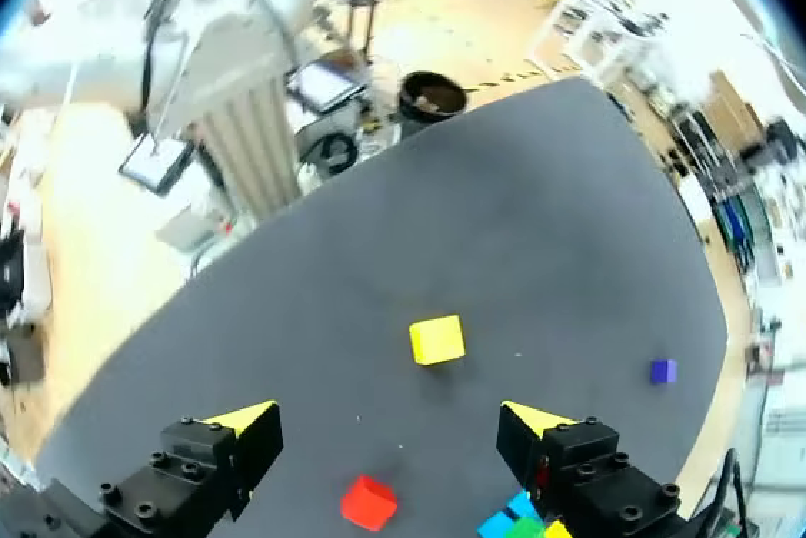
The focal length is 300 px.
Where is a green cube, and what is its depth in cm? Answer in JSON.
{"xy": [526, 535], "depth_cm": 18.0}
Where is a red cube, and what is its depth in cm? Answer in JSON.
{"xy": [367, 504], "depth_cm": 18.0}
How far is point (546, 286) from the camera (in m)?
0.265
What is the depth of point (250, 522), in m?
0.184
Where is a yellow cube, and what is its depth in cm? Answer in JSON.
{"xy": [438, 342], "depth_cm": 20.6}
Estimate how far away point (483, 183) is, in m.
0.271
